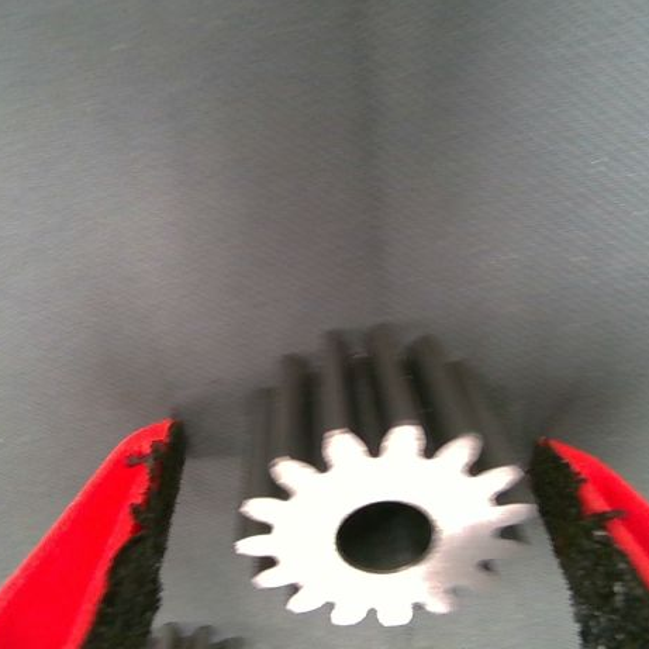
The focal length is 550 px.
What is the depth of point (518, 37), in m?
0.067
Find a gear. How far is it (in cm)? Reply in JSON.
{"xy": [456, 500], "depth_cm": 7.1}
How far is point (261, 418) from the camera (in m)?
0.086
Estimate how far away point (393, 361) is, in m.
0.080
